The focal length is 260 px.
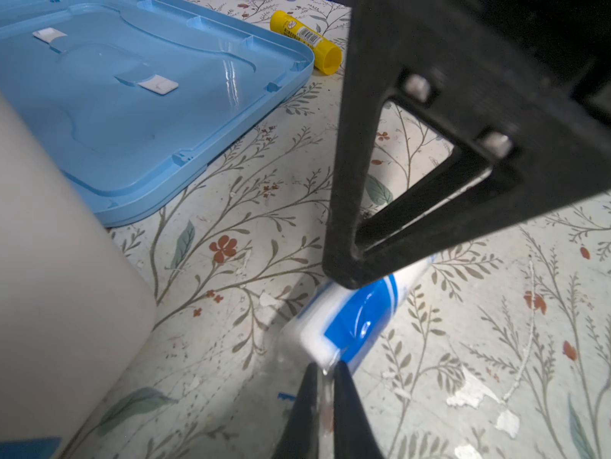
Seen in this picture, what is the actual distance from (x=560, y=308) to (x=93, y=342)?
0.214m

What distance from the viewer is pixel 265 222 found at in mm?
161

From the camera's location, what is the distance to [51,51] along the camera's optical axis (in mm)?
253

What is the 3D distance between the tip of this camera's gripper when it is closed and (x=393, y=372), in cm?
4.1

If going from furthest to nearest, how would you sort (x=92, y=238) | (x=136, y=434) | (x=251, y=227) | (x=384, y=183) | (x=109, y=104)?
(x=109, y=104)
(x=384, y=183)
(x=251, y=227)
(x=136, y=434)
(x=92, y=238)

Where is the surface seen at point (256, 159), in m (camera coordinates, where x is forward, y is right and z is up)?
(0.192, -0.035, 0.048)

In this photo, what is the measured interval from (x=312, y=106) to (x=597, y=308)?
0.780 ft

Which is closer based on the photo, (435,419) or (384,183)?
(435,419)

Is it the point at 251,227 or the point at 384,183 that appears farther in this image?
the point at 384,183

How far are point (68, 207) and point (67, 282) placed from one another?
1.8 centimetres

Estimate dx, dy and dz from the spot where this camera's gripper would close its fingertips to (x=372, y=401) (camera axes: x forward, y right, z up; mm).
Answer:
(15, 22, -19)

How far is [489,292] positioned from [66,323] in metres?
0.180

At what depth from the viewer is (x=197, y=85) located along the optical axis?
0.233m

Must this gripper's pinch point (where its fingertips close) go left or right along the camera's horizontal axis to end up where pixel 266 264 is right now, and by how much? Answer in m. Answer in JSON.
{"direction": "left", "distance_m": 0.028}

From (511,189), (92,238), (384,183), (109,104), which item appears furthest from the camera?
(109,104)

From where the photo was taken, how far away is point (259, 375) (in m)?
0.115

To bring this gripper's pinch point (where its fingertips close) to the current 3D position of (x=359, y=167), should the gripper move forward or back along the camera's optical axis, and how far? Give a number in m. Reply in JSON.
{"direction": "back", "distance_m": 0.025}

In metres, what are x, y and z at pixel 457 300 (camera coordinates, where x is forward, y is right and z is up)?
(0.134, 0.084, -0.036)

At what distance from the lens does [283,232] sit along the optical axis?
0.515 feet

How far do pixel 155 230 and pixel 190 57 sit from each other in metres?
0.189

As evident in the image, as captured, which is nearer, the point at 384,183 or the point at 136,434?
the point at 136,434

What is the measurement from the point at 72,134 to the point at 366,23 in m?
0.224

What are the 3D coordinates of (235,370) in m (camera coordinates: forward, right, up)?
(0.116, -0.030, -0.058)

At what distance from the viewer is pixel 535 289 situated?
0.138 m

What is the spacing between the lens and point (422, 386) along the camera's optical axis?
0.112m

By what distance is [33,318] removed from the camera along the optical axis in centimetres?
6.6

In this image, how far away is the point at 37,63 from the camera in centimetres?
23.9
